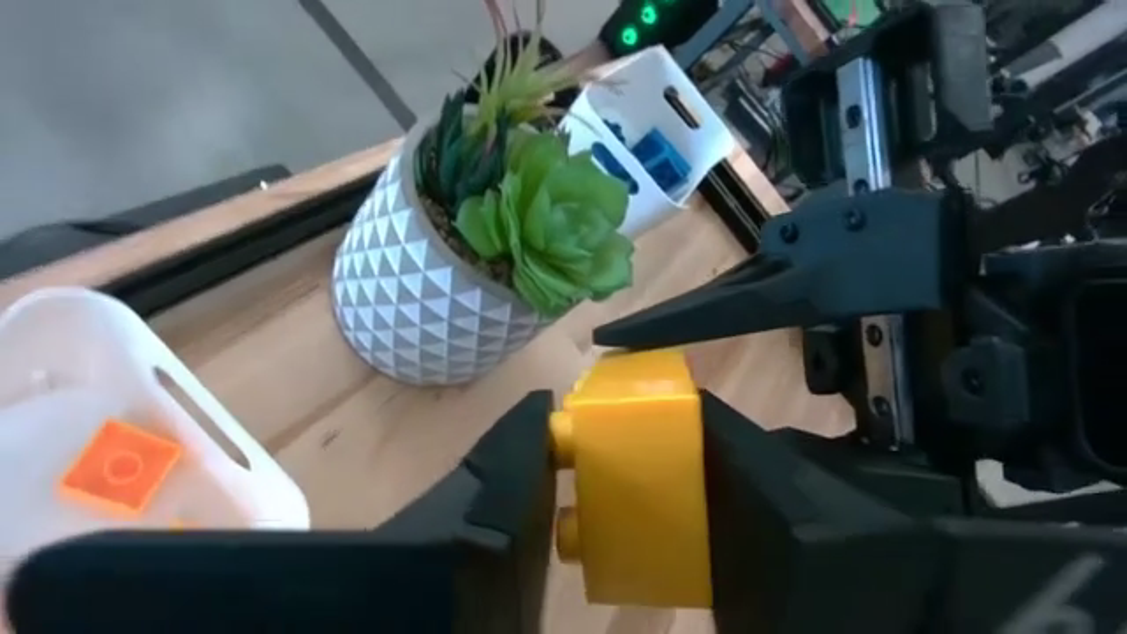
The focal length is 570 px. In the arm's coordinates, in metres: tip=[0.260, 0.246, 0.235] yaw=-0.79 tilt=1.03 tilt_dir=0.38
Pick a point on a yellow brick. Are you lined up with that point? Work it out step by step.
Yellow brick: at (638, 474)
Going straight down, the gripper lands at: (312, 579)
Offset right in the image: about -0.008 m, after correcting for the viewing angle (in raw pixels, the point is right of the landing spot)
Offset up in the image: about -0.016 m, after correcting for the viewing angle (in raw pixels, the point is above the landing spot)
Image right, in the arm's axes = (cos(yaw), sin(yaw)) = (cos(-0.79), sin(-0.79)) = (0.704, -0.710)
Image up, in the arm's axes = (-sin(yaw), cos(yaw)) = (0.710, 0.704)
Move = offset right * image right + offset up * image up = -0.008 * (0.704, -0.710) + (-0.016) * (0.710, 0.704) = (-0.017, -0.006) m
Target = tip + move = (0.260, 0.246) + (-0.017, -0.006) = (0.243, 0.240) m
Distance to move = sqrt((-0.017)^2 + (-0.006)^2) = 0.018 m
Lined up (within 0.02 m)? 0.018 < 0.02, so yes
